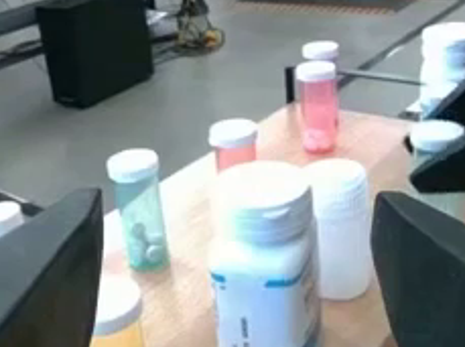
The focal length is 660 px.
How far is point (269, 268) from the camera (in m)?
0.244
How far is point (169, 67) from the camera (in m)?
3.891
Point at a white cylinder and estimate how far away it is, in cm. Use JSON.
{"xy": [338, 175], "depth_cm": 30.3}
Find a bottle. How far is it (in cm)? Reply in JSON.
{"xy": [135, 165], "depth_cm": 34.0}
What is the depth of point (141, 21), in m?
3.617
